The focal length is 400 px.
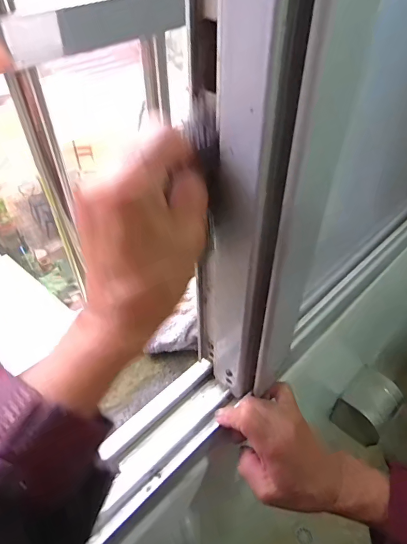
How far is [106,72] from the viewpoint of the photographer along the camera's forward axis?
378mm

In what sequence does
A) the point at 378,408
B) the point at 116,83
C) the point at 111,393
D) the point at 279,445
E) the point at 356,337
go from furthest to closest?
the point at 356,337, the point at 378,408, the point at 111,393, the point at 116,83, the point at 279,445

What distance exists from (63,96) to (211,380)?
30.6cm

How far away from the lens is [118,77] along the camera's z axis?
0.382m

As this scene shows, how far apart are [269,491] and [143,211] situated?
0.274m

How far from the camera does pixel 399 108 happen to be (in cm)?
49.2

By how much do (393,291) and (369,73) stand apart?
36.90 inches

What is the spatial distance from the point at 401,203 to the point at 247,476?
402 millimetres

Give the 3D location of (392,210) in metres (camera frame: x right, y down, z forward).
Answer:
(0.262, -0.085, 0.541)

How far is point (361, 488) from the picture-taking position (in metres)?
0.334

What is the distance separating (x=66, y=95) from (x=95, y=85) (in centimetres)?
2.8

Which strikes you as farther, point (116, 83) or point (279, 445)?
point (116, 83)

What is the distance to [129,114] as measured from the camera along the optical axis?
394 mm

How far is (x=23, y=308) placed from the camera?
43.1 cm

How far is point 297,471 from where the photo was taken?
328 millimetres

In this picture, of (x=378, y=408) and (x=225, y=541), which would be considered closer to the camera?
(x=378, y=408)

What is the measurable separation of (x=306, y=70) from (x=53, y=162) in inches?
8.73

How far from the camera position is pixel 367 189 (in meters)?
0.552

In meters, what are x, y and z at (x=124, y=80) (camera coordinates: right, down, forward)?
(-0.073, -0.180, 0.384)

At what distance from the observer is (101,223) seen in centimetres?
19.2

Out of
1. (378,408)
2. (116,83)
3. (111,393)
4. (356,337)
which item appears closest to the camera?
(116,83)

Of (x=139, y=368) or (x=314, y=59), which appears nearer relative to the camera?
(x=314, y=59)

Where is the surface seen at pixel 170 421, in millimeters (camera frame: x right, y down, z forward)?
(-32, 148, 390)
